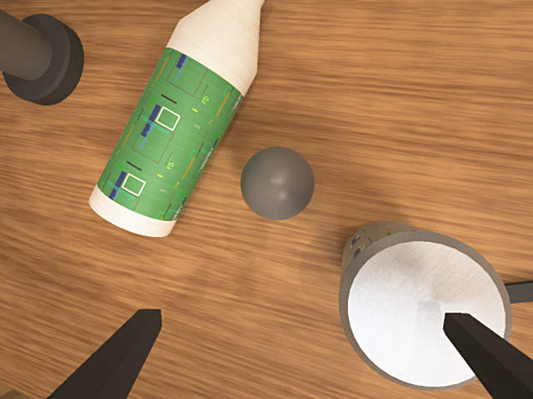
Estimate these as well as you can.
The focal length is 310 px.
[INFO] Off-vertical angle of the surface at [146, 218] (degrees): 39
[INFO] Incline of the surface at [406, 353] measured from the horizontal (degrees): 0
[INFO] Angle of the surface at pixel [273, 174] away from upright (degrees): 79
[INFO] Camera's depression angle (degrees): 75
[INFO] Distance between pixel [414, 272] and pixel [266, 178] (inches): 4
